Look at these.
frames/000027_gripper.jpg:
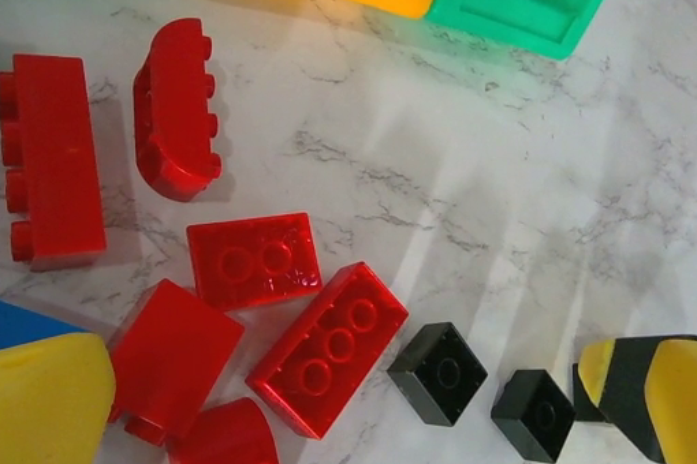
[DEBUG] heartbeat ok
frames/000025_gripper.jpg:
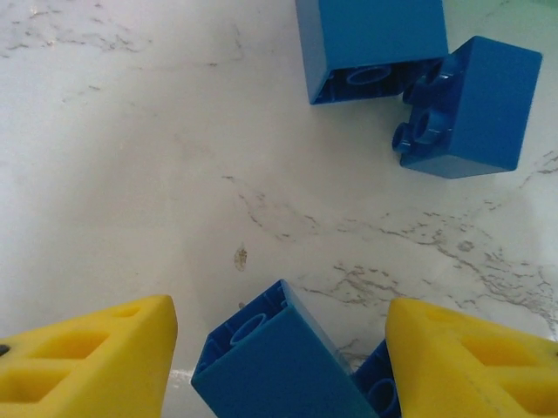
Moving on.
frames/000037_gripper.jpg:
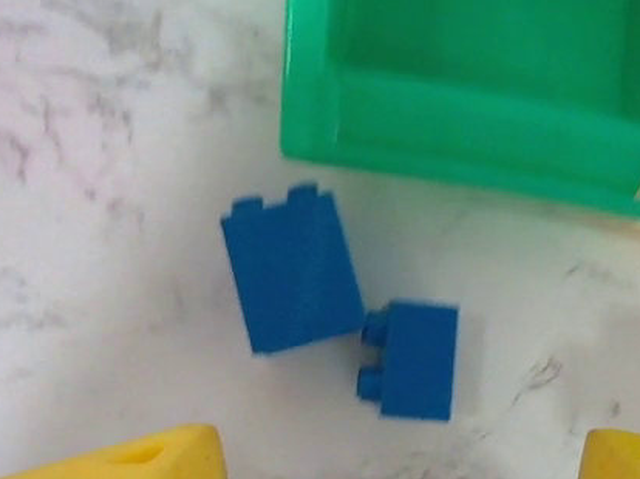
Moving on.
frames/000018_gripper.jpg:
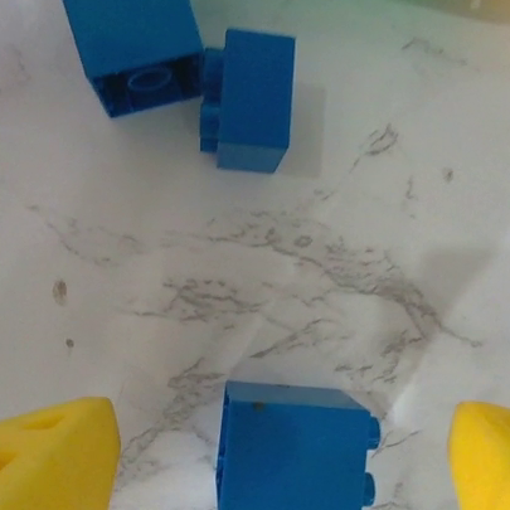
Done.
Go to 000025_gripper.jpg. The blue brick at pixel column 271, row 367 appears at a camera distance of eight centimetres.
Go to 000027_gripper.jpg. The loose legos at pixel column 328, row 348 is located twelve centimetres from the end effector's fingertips.
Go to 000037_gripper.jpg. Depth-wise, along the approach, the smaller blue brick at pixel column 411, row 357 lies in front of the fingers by six centimetres.
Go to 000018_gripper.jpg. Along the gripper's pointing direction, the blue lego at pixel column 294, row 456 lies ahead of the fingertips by two centimetres.
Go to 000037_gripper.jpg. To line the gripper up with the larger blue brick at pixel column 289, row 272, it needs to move three centimetres left.
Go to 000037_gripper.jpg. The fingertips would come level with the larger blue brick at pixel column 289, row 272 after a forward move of seven centimetres.
